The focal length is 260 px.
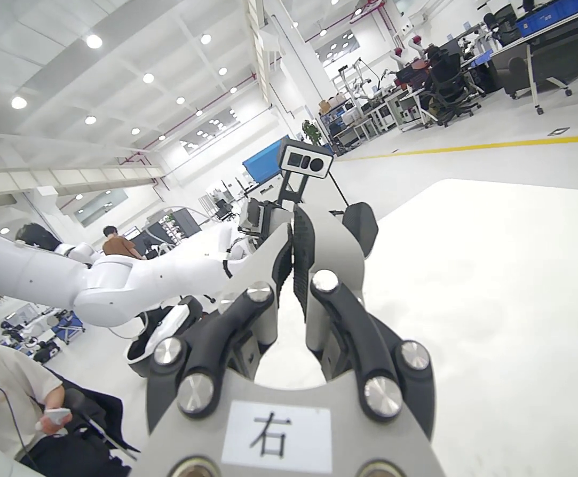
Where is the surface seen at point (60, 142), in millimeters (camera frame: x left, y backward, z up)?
(3947, -3931, 1652)

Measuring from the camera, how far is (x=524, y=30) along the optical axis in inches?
81.05

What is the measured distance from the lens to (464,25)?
4.966 m

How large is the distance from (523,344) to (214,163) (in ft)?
20.484

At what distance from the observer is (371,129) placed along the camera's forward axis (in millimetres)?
6372

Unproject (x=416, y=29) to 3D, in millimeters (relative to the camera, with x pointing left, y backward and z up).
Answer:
(-3203, -5757, 5184)

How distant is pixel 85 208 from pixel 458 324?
7.044m

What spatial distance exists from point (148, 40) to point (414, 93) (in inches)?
177.71

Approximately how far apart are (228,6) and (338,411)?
524.6cm

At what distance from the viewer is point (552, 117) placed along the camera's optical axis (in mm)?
2171

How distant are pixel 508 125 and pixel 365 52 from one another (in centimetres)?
486.2

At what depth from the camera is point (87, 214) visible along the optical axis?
540.3 centimetres

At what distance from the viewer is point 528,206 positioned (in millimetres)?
380

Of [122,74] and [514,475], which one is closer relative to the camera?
[514,475]

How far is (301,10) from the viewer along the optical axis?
4701mm

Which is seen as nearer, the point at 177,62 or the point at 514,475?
the point at 514,475

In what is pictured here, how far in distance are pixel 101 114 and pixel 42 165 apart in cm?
148.3

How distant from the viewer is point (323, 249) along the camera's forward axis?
0.092 metres

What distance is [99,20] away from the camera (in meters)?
2.414

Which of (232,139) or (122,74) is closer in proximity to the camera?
(122,74)

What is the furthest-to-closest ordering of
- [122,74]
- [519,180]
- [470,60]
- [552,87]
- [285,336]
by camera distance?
1. [470,60]
2. [122,74]
3. [552,87]
4. [519,180]
5. [285,336]

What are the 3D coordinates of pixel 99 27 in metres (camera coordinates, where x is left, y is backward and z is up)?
(2.204, -2.510, 2.450)

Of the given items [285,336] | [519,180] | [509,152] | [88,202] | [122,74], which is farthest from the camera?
[88,202]
